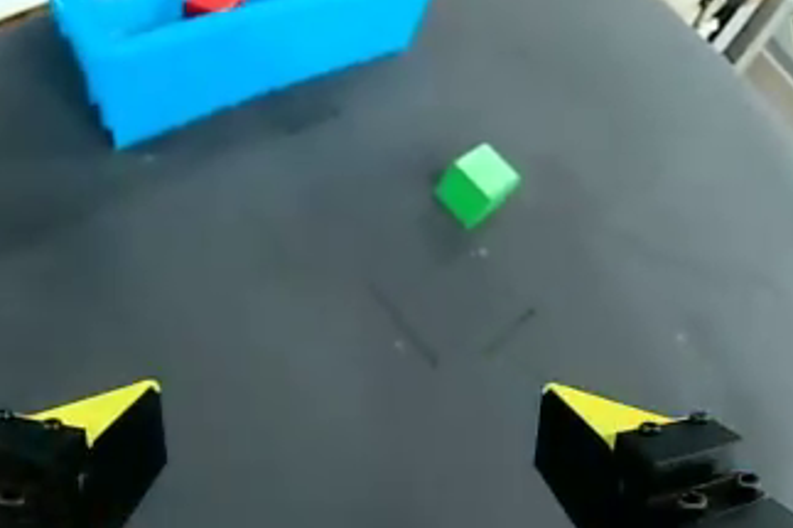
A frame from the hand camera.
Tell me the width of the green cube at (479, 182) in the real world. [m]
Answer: approx. 0.043 m
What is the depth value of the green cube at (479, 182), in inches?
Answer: approx. 10.6 in
